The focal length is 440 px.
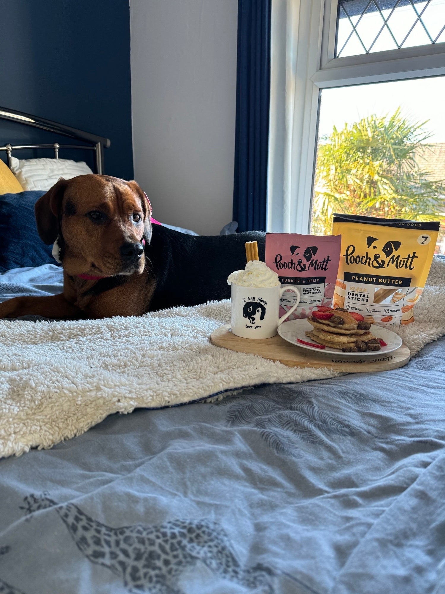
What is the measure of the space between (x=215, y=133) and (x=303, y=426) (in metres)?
2.98

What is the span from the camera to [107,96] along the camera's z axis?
343cm

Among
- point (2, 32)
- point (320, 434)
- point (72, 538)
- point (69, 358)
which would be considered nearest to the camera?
point (72, 538)

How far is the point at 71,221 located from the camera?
4.72 feet

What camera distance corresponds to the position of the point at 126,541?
0.45 m

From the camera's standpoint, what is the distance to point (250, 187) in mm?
2980

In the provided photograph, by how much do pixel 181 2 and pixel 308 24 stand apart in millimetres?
1049

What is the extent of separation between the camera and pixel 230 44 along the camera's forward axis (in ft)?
10.2

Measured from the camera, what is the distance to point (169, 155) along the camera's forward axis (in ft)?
11.7

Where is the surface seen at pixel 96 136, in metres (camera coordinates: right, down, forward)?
(-0.88, -1.12, 3.09)

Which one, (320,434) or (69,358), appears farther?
(69,358)

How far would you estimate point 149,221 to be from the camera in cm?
159

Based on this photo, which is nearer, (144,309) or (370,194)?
(144,309)

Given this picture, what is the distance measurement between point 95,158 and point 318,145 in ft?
5.24

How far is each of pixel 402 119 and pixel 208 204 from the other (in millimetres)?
1454

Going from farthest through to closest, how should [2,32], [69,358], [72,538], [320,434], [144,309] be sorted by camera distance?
[2,32]
[144,309]
[69,358]
[320,434]
[72,538]

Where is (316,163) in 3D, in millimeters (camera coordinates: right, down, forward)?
(652, -926, 3080)

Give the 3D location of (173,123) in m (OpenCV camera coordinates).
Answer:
(-0.39, -1.37, 3.51)

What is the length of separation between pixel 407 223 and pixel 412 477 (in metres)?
0.67

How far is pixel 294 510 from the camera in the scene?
50cm

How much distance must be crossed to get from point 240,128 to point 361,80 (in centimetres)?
81

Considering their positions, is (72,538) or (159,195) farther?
(159,195)

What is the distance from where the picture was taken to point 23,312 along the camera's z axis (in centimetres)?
144
